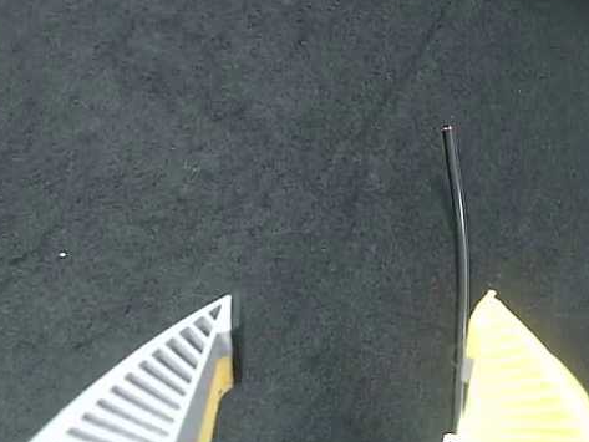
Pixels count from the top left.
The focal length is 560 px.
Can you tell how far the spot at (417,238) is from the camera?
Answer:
Along the camera's viewing axis, the spot at (417,238) is 0.244 metres out.
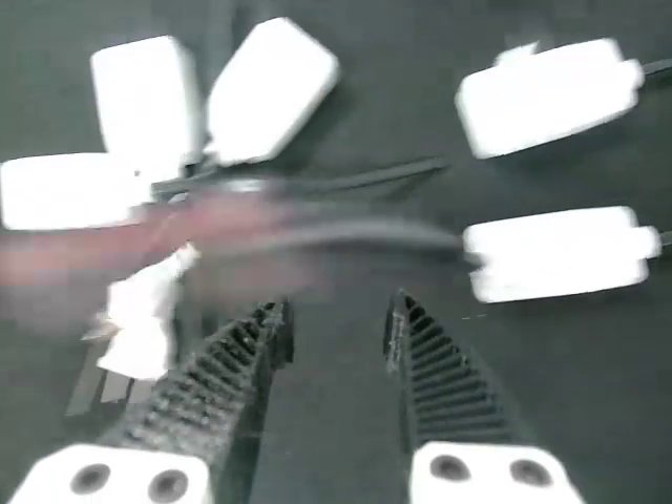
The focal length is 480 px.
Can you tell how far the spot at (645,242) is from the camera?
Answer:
Along the camera's viewing axis, the spot at (645,242) is 0.177 metres out.
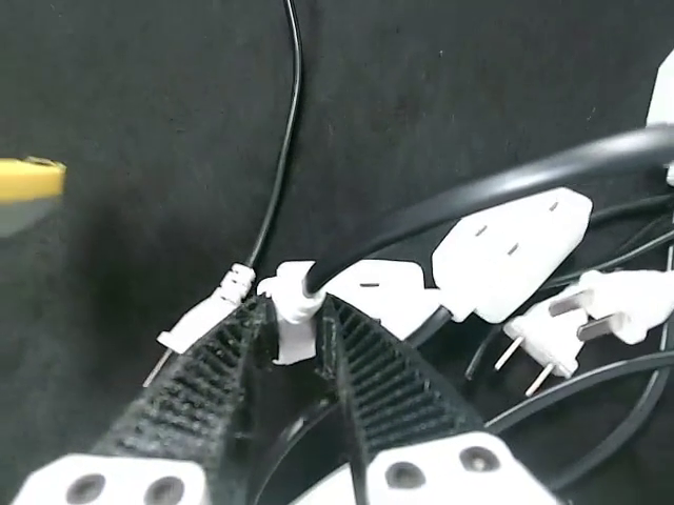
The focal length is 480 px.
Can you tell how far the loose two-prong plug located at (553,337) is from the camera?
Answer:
Along the camera's viewing axis, the loose two-prong plug located at (553,337) is 0.148 metres out.
